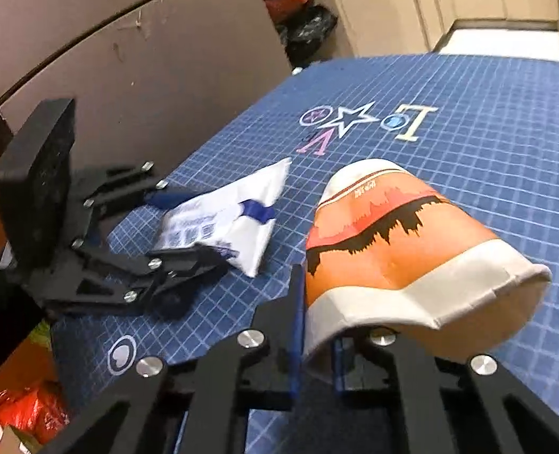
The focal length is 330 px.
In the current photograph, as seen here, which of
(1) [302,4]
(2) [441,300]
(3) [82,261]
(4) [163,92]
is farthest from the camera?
(1) [302,4]

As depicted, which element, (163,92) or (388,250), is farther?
(163,92)

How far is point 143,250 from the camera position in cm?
32.3

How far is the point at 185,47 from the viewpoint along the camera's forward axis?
20.47 inches

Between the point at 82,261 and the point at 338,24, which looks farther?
the point at 338,24

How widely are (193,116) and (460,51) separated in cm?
176.4

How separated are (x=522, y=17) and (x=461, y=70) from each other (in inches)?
84.70

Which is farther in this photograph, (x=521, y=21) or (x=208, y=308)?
(x=521, y=21)

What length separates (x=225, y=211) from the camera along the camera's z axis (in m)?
0.229

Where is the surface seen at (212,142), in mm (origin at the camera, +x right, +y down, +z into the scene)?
(-98, -118, 447)

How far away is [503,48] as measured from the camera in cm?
136.2

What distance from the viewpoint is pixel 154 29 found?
1.528 ft

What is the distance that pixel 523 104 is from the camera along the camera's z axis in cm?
22.9

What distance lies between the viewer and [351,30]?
0.953 meters

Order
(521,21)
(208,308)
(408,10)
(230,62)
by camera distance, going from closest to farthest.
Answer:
(208,308) < (230,62) < (408,10) < (521,21)

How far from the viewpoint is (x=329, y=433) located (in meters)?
0.135

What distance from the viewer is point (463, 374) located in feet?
0.216

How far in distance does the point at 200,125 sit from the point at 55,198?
458 millimetres

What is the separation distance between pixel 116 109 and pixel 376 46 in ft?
3.370

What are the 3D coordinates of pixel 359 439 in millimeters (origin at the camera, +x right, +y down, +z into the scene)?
(34, 102, 127)

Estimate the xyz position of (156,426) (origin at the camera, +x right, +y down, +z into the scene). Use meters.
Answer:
(-0.028, 0.044, 0.058)

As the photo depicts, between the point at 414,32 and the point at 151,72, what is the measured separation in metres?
1.392

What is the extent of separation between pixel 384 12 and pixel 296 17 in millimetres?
449
